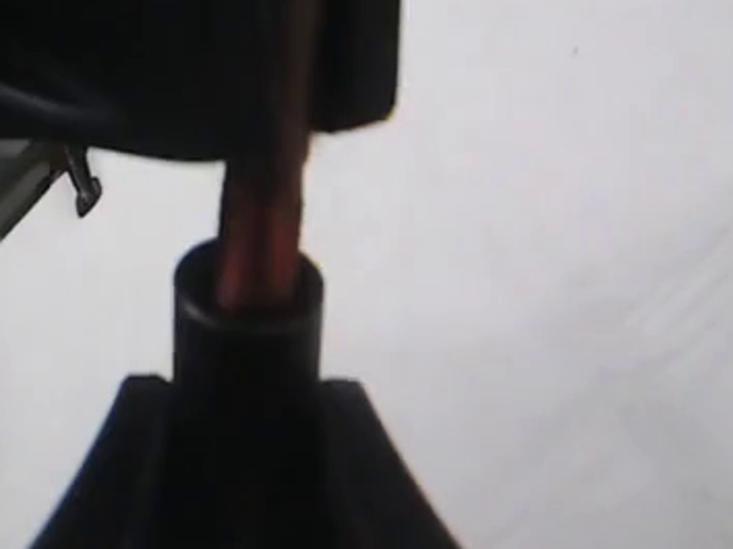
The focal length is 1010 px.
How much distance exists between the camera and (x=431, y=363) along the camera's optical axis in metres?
0.41

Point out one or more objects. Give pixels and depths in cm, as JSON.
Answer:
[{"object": "short black cylindrical sleeve", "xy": [243, 516], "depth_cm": 10.3}]

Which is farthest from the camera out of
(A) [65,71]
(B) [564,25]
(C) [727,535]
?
(B) [564,25]

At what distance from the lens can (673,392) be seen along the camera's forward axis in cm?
34.8

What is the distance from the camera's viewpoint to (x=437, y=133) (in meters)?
0.47

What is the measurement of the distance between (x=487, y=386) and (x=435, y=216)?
3.55 inches

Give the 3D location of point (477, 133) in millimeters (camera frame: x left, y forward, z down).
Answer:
(-50, 460, -63)

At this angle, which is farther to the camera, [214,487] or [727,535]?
[727,535]

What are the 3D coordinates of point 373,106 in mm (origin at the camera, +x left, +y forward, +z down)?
(-1, 99, -16)

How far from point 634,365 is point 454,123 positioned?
0.16m

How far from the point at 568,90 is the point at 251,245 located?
14.55 inches

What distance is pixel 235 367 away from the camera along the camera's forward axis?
0.317 feet

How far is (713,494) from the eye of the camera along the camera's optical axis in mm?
326

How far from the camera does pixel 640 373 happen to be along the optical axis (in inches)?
14.08

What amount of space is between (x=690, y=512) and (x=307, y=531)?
245 mm

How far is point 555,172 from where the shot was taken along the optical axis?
42.2 centimetres

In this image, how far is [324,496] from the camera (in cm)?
10.2

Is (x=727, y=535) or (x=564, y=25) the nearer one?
(x=727, y=535)
